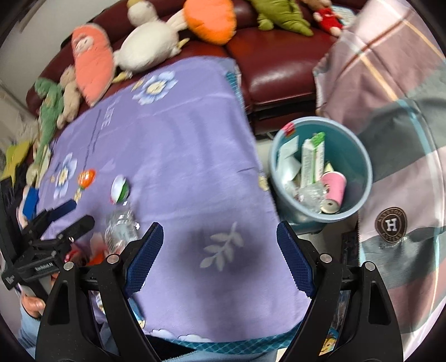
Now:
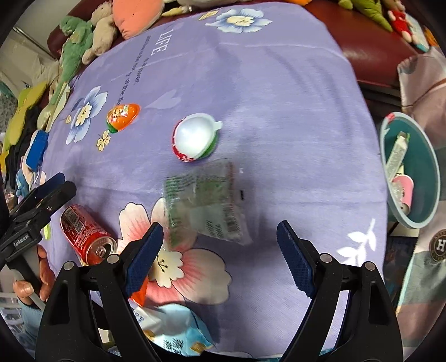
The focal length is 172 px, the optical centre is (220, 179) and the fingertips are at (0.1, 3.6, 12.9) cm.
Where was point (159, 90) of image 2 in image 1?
[105, 159]
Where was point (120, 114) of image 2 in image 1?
[85, 177]
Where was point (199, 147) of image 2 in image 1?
[117, 195]
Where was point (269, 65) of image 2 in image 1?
[163, 128]
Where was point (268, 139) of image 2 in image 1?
[156, 183]
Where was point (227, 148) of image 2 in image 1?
[135, 193]
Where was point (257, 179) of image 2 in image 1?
[148, 209]
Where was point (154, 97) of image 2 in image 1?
[102, 164]
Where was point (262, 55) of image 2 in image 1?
[159, 121]
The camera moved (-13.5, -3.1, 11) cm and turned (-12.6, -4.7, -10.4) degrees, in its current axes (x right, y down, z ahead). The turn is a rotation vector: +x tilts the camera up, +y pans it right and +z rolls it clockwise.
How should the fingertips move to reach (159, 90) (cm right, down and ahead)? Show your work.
In image 1: (105, 159)
Lens distortion: too large to triangulate
Estimated depth ≈ 23.7 cm
Right of the camera ≈ -9.8 cm
Down from the camera ≈ -14.3 cm
Offset = (right, down, depth) − fingertips = (-9.8, -14.3, 23.7) − (0.1, 3.6, 12.9) = (-9.9, -17.9, 10.8) cm
Would closing now pinch that exact spot? no
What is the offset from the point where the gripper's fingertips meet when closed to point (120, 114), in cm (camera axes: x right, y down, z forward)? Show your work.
In image 1: (85, 177)
Lens distortion: too large to triangulate
Estimated depth ≈ 22.2 cm
Right of the camera ≈ -15.5 cm
Down from the camera ≈ -10.3 cm
Offset = (right, down, depth) − fingertips = (-15.5, -10.3, 22.2) − (0.1, 3.6, 12.9) = (-15.6, -13.9, 9.3) cm
Would closing now pinch that exact spot? no
